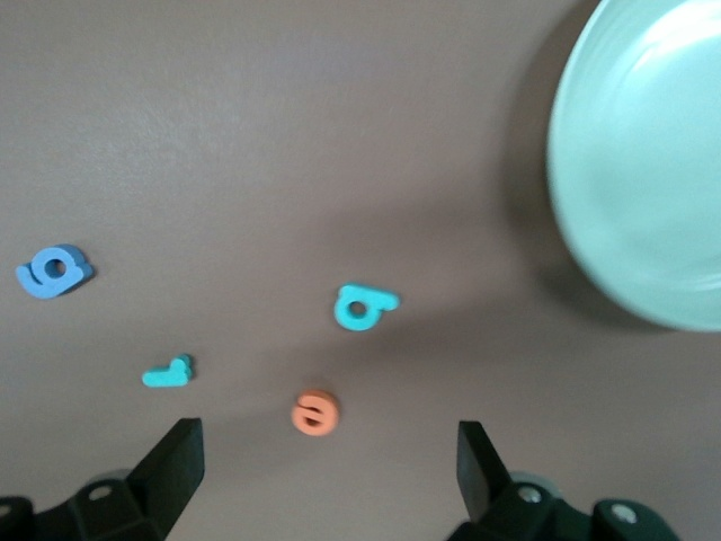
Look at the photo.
Needed: the hand-frame displacement taking the fingertips to the blue plate at (x=634, y=138).
6.0 inches to the right, 4.8 inches up, 2.9 inches forward

